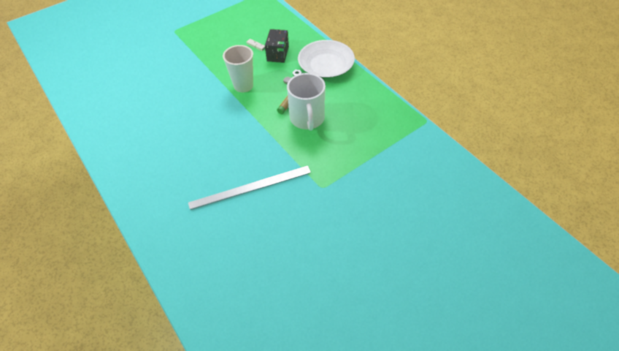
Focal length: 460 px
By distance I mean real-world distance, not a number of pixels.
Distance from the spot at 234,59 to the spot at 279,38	137 millimeters
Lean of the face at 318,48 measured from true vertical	53°
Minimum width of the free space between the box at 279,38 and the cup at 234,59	72 millimeters
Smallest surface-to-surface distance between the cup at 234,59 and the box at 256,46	109 millimeters
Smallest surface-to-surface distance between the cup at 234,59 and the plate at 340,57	119 millimeters
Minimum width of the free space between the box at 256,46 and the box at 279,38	13 millimeters
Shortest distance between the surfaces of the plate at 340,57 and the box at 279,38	36 millimeters
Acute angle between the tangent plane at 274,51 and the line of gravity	0°
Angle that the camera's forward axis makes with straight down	37°
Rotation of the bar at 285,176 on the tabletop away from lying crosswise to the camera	20°
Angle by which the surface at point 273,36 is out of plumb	90°
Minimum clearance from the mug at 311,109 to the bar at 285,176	83 millimeters
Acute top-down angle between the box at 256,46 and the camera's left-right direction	36°
